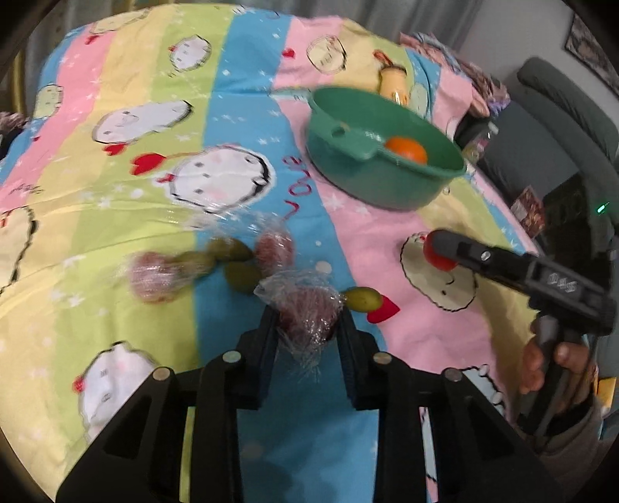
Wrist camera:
> So how far away from us is the plastic-wrapped reddish fruit near column 153, row 277 in this picture?
1) 5.9 centimeters
2) 3.1 centimeters
3) 21.8 centimeters
4) 11.4 centimeters
4)
> Compute the depth of the yellow bottle near column 392, row 79 in camera coordinates.
1) 39.8 centimeters
2) 84.8 centimeters
1)
> What's the distance to the striped cartoon bedsheet near column 115, row 186 from the camera position?
1) 34.8 centimeters
2) 8.2 centimeters
3) 16.9 centimeters
3)
> depth of point column 292, row 407
1) 3.3 centimeters
2) 7.5 centimeters
3) 11.4 centimeters
4) 5.0 centimeters
3)
> In three-dimensional space, how far apart are the plastic-wrapped reddish fruit near column 153, row 277 and the yellow bottle near column 392, row 79?
1) 56.0 centimeters
2) 39.9 centimeters
1)
> What's the z-distance of point column 187, row 312 from the camera?
1) 13.4 centimeters
2) 3.1 centimeters
3) 6.4 centimeters
4) 1.5 centimeters
1)
> Given point column 233, row 312 and point column 331, row 50, return the one farther from the camera.
1) point column 331, row 50
2) point column 233, row 312
1)
